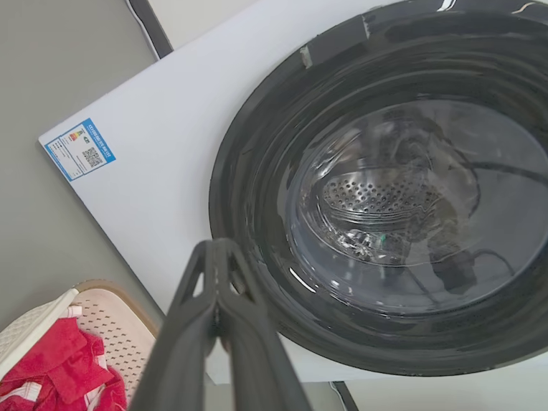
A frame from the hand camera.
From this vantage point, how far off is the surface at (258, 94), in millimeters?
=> About 397 millimeters.
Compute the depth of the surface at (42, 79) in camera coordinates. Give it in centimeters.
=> About 55.6 centimeters.
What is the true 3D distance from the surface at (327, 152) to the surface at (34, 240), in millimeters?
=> About 423 millimeters.
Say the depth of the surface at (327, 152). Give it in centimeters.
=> About 44.3 centimeters.
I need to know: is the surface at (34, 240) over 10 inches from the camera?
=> Yes.
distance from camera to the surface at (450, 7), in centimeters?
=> About 32.6 centimeters.
